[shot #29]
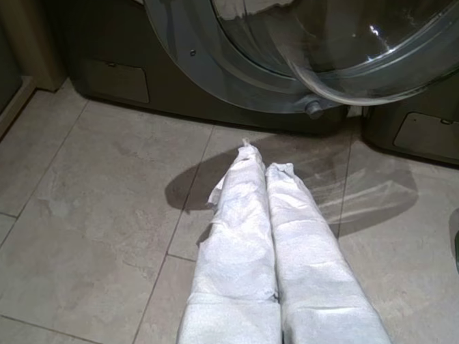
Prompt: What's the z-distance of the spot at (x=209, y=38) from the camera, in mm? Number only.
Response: 565

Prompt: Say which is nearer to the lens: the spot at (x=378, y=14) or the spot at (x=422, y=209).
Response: spot at (x=378, y=14)

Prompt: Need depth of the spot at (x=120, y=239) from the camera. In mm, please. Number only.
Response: 987

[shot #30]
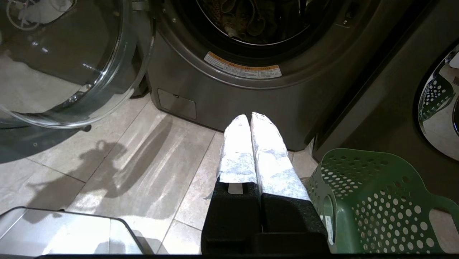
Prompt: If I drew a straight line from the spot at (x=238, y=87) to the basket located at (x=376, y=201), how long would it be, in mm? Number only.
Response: 574

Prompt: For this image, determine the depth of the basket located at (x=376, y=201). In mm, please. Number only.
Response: 736

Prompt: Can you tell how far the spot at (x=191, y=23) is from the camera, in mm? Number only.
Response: 697

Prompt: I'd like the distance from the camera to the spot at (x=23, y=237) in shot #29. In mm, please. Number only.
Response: 987

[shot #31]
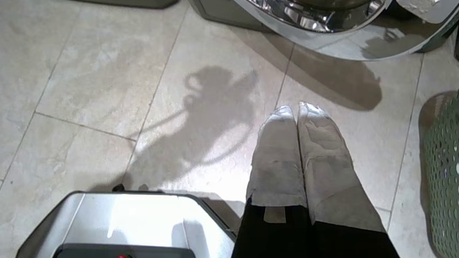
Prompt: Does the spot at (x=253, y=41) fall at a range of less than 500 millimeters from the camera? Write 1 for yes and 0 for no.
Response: 0

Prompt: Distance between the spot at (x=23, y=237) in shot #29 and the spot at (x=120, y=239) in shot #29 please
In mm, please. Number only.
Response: 217

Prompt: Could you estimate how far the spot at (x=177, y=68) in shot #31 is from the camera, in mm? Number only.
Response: 1031

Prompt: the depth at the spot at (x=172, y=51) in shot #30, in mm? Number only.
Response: 729

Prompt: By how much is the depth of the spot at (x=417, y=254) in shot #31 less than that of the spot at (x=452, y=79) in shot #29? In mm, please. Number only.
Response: 140

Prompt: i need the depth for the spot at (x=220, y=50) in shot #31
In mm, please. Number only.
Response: 1014

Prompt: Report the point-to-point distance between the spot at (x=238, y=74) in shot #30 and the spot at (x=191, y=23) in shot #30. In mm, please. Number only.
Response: 207

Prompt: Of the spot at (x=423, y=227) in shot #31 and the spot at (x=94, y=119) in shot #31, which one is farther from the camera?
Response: spot at (x=94, y=119) in shot #31

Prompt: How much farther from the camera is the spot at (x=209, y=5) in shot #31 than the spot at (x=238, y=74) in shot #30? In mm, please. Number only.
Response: 209

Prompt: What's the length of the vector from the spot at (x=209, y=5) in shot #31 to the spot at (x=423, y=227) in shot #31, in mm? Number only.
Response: 785

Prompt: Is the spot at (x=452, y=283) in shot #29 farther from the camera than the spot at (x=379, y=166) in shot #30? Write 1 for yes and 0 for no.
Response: 1

